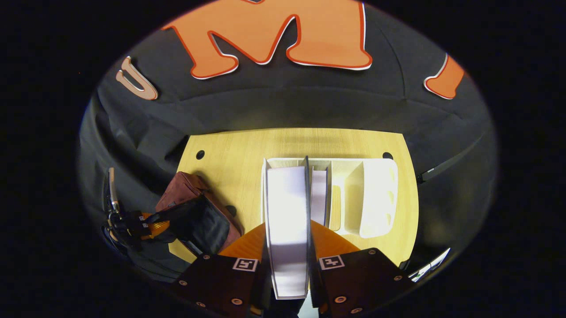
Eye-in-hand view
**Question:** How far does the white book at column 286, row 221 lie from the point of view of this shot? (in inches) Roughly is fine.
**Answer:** 4 inches

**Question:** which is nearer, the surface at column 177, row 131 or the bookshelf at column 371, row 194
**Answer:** the bookshelf at column 371, row 194

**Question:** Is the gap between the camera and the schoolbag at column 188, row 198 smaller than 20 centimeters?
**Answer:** no

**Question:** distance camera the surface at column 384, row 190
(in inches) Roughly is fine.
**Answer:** 11 inches

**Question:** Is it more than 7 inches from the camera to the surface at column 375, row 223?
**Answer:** yes

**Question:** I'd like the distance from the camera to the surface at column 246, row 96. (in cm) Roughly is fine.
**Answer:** 32 centimeters

